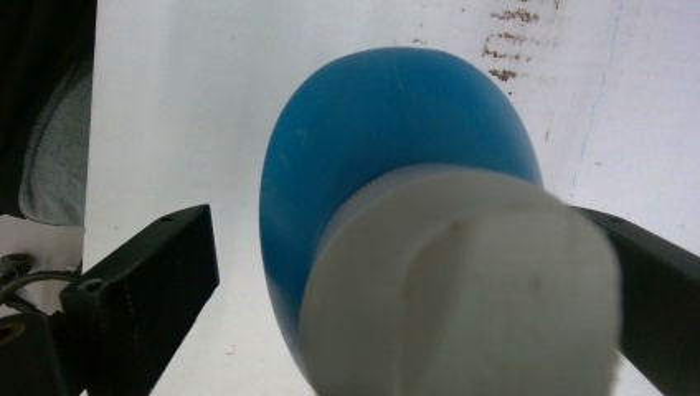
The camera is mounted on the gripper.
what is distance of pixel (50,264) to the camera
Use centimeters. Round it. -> Roughly 91 cm.
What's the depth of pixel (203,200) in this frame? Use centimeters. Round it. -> Roughly 22 cm.
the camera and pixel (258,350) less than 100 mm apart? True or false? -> False.
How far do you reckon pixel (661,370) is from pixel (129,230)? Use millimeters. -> Roughly 252 mm.
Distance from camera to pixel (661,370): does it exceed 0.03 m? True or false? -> True.
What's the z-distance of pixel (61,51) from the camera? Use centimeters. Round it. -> Roughly 27 cm.
